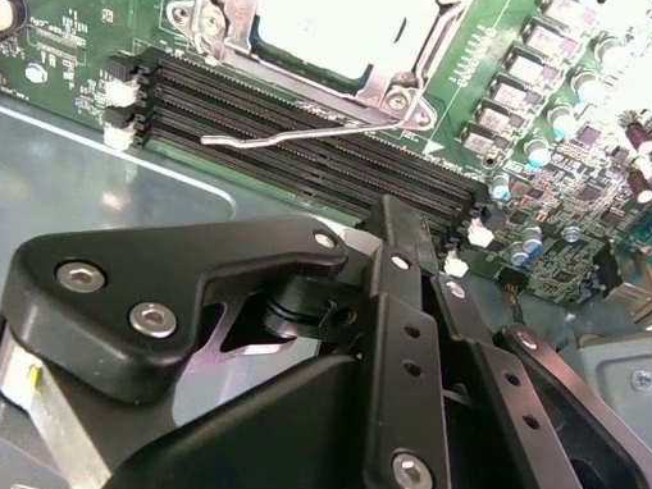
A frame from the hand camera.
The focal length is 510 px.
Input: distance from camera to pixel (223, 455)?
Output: approximately 6.4 centimeters
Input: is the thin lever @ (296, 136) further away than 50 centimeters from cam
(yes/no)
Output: no
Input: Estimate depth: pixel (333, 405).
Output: approximately 8.0 centimeters
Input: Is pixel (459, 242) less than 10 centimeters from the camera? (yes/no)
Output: no
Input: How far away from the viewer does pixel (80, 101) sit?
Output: approximately 21.7 centimeters
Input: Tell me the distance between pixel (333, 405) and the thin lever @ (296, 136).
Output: approximately 14.5 centimeters
